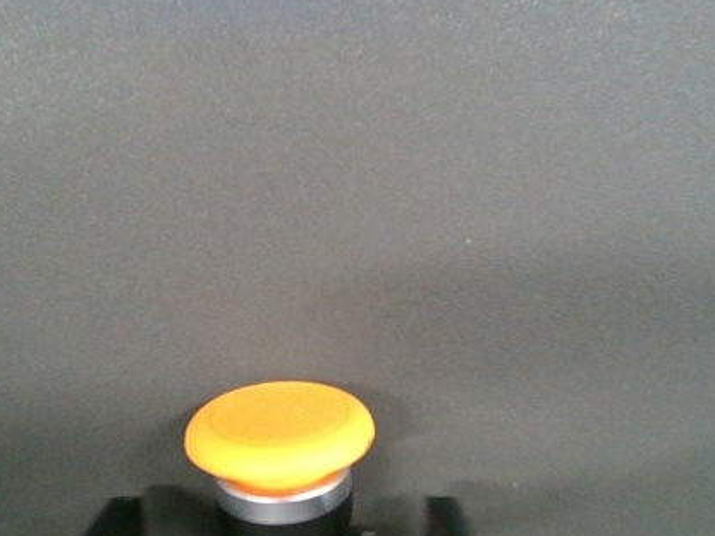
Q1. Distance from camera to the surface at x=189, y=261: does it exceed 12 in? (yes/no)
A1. No.

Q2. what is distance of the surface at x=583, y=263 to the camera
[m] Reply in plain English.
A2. The depth of the surface at x=583, y=263 is 0.161 m.

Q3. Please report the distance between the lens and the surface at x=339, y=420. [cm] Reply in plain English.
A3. The surface at x=339, y=420 is at a depth of 13.8 cm.

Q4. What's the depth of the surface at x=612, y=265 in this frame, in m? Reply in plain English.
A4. In camera coordinates, the surface at x=612, y=265 has a depth of 0.162 m.

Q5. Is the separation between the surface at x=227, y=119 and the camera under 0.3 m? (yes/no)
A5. Yes.

